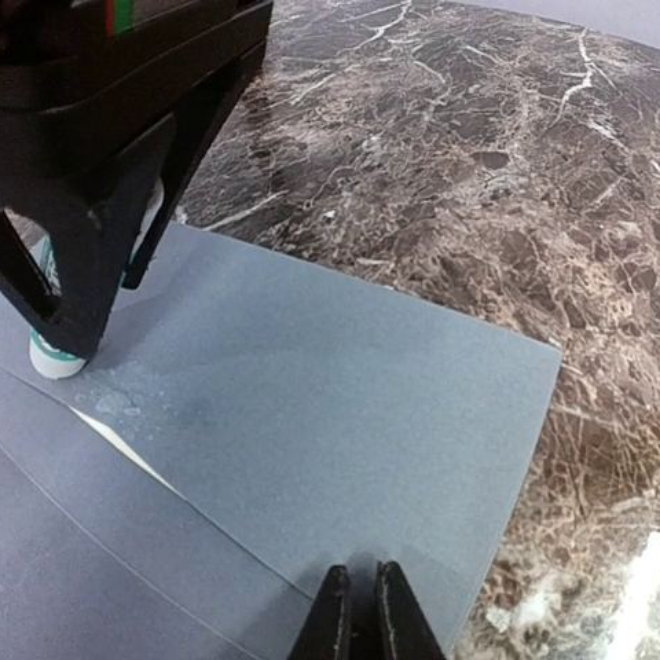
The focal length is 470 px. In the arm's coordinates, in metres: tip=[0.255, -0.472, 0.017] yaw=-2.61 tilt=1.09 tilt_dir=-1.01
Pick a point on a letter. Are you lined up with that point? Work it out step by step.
Letter: at (117, 448)
Spot straight below the gripper: (367, 585)
Error right in the picture ≈ -0.071 m
Error up in the picture ≈ 0.035 m
Picture right, in the arm's axes = (cos(yaw), sin(yaw)) = (cos(-2.61), sin(-2.61)) = (-0.862, -0.507)
Picture up, in the arm's axes = (-sin(yaw), cos(yaw)) = (0.507, -0.862)
Move = error right × picture right + error up × picture up = -0.071 × (-0.862, -0.507) + 0.035 × (0.507, -0.862) = (0.079, 0.006) m
Goal = tip + move = (0.255, -0.472) + (0.079, 0.006) = (0.334, -0.466) m
Distance to move = √(0.079² + 0.006²) = 0.079 m
Lined up (within 0.02 m)? 0.079 ≥ 0.02, so no
